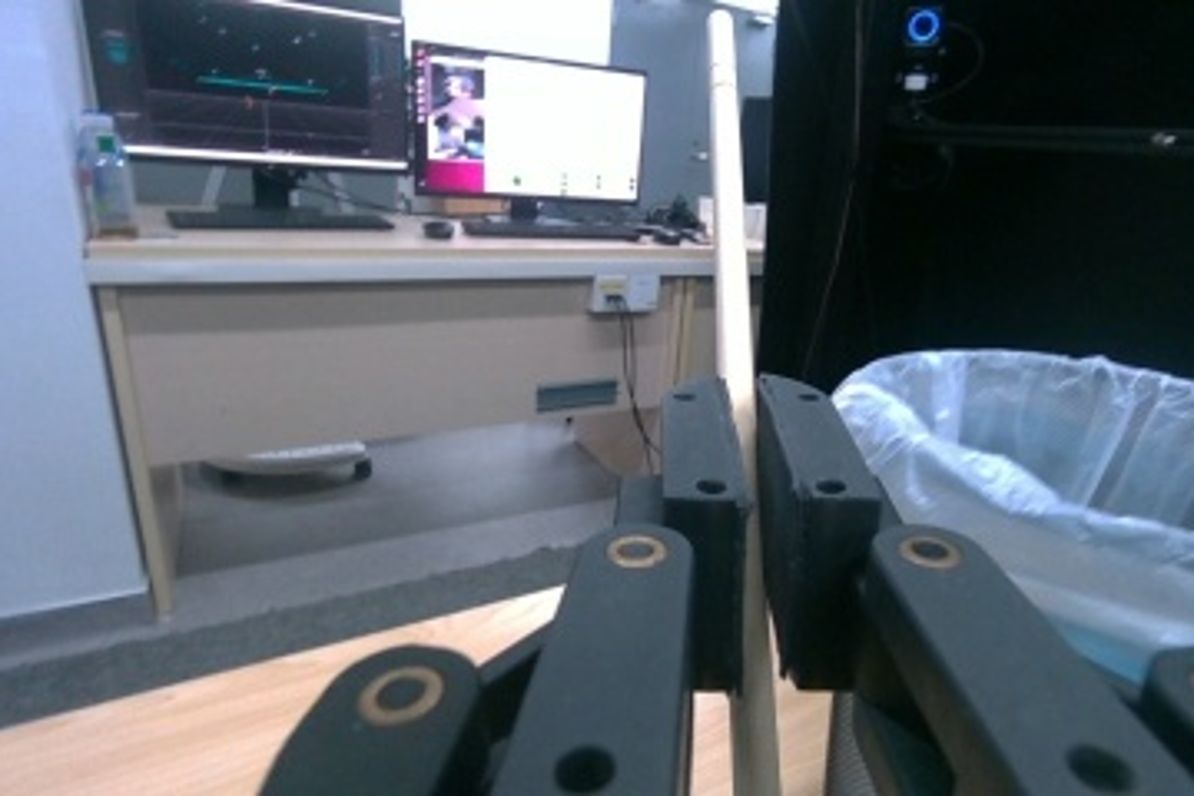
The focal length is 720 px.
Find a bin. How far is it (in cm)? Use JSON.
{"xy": [1155, 492], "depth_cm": 38.1}
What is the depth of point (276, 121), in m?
1.590
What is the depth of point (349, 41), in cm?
161.1
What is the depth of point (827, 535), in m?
0.077
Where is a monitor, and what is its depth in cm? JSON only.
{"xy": [529, 124], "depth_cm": 184.6}
